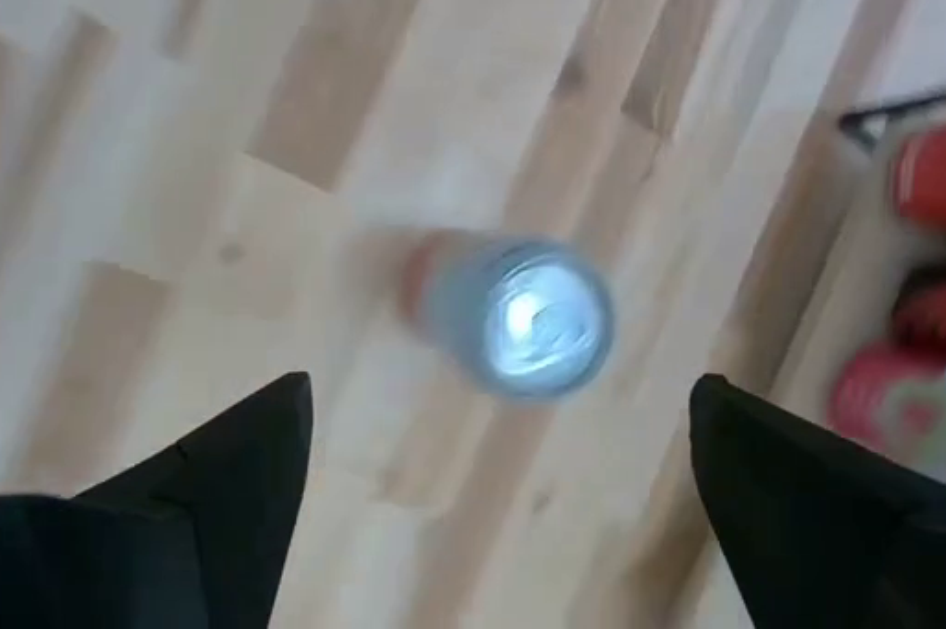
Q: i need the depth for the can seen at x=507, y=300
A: approx. 8.4 inches
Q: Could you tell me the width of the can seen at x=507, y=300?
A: approx. 2.4 inches
